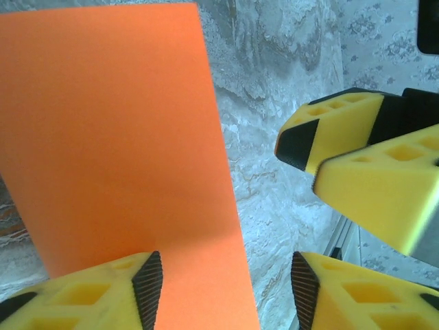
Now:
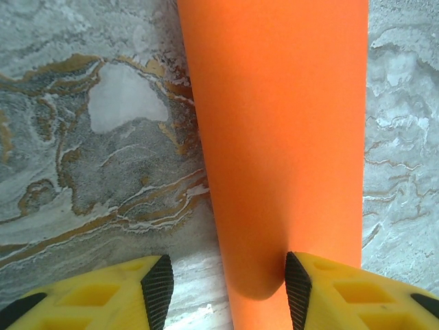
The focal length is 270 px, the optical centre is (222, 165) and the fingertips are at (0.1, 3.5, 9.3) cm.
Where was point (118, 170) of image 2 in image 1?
out of view
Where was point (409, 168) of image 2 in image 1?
[232, 161]
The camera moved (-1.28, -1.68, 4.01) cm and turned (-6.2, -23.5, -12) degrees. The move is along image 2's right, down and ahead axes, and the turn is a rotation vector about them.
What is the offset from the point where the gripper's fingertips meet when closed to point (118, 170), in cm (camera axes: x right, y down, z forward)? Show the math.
Same point in image 1: out of view, so can't triangulate
Depth by eye ≈ 7.8 cm
Right of the camera = (x − centre x) × depth / focal length = (118 − 222) × 7.8 / 270 = -3.0 cm
Down from the camera = (y − centre y) × depth / focal length = (170 − 165) × 7.8 / 270 = 0.1 cm
From the fingertips = (right, down, depth) − fingertips = (-3.0, 0.1, 7.8) − (0.1, 3.5, 9.3) = (-3.1, -3.4, -1.5) cm
Would the fingertips close on that exact spot? no
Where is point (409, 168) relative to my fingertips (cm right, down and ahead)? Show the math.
Same point in image 1: (232, 161)
Lens distortion: small
Without the rotation = (232, 161) rotated by (6.2, 23.5, 12) degrees = (355, 144)
Shift in x = 355 − 409 = -54 px
Pixels from centre = 355 − 222 = 133 px
Depth = (focal length × move right − pixels from centre × move ahead) / shift = (270 × (-1.28) − 133 × 4.01) / (-54) = (-345.6 − 533.33) / (-54) = -878.93 / (-54) = 16.3 cm
Right of the camera = (x − centre x) × depth / focal length = (409 − 222) × 16.3 / 270 = 11.3 cm
Down from the camera = (y − centre y) × depth / focal length = (168 − 165) × 16.3 / 270 = 0.2 cm
From the fingertips = (right, down, depth) − fingertips = (11.3, 0.2, 16.3) − (0.1, 3.5, 9.3) = (11.2, -3.3, 7.0) cm
Would the fingertips close on that exact spot? no
